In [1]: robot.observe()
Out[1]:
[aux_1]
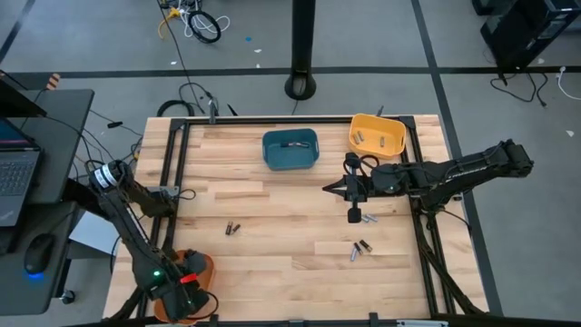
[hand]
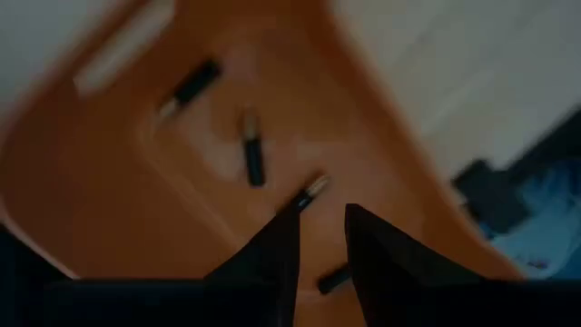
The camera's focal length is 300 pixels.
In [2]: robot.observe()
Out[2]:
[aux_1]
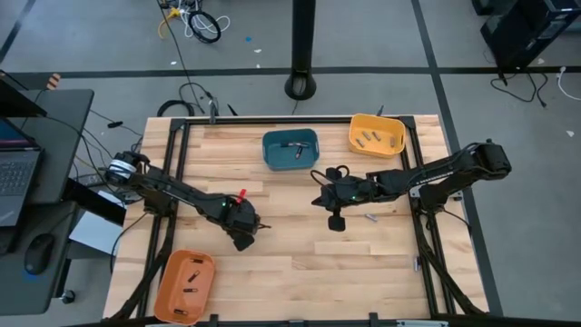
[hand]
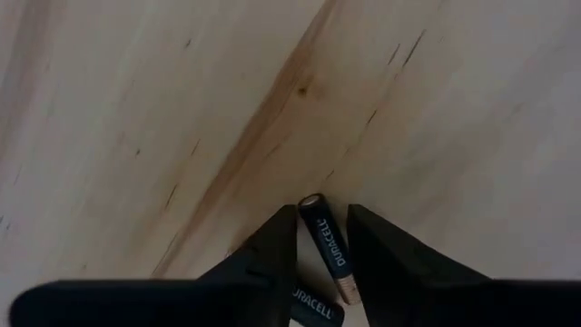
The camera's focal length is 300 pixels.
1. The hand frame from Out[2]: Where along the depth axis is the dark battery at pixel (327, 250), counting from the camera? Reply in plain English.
That's 9.8 centimetres.
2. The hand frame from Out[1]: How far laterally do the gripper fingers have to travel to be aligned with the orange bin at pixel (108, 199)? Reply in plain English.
For the orange bin at pixel (108, 199): 10.2 centimetres left.
